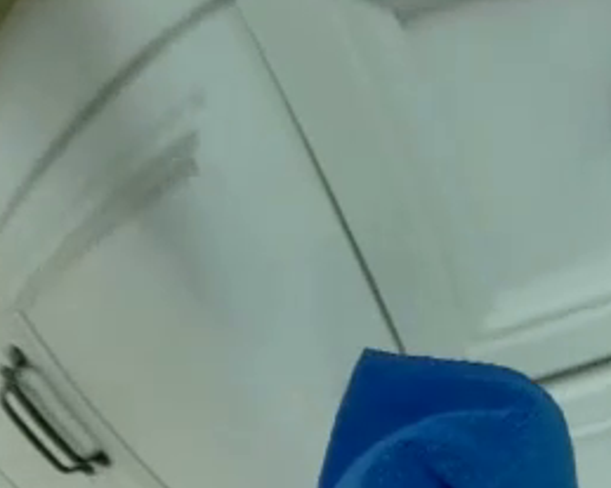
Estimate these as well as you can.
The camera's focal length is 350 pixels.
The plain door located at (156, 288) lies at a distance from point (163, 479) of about 18.4 cm.
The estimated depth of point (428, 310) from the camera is 15.8 cm.
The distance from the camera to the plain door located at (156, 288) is 19.7 cm.
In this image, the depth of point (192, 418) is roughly 22.3 cm.
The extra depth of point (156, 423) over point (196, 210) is 5.7 cm.
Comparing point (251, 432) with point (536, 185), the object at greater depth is point (251, 432).
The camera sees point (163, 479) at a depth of 25.6 cm.
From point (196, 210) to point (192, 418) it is 14.1 cm.
